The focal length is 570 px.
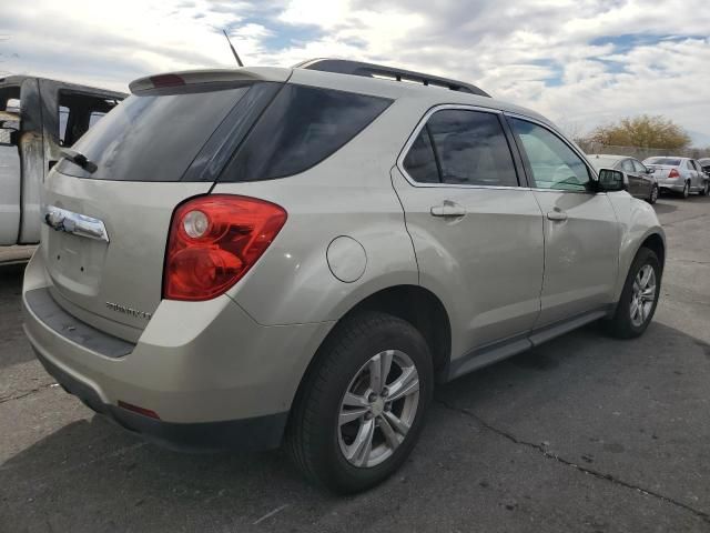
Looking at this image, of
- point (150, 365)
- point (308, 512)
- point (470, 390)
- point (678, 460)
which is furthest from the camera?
point (470, 390)

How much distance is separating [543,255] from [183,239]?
2124mm

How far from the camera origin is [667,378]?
3.93 meters

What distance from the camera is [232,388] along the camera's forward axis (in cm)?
200

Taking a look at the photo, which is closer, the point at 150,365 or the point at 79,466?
the point at 150,365

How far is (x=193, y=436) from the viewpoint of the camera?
2.03 m

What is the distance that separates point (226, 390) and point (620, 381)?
292 cm

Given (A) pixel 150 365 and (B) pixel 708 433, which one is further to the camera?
(B) pixel 708 433

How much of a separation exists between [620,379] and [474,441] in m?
1.49

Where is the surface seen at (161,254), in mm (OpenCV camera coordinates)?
(-688, -41, 2041)

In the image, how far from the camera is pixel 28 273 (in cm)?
284

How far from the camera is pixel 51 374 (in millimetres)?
2443

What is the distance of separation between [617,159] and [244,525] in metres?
16.7

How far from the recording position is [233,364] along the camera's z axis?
1981 mm

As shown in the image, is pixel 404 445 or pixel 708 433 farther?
pixel 708 433

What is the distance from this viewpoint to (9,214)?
205 inches

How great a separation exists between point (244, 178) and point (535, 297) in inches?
77.3

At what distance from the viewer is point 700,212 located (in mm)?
16234

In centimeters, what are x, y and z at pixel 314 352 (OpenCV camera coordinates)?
(-15, 32, 215)

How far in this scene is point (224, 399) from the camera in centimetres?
200

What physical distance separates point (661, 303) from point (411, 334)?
4.48 meters

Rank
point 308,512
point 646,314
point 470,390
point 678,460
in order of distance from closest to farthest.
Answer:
point 308,512 → point 678,460 → point 470,390 → point 646,314

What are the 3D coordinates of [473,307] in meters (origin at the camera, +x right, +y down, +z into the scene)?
(0.59, 0.20, 2.88)
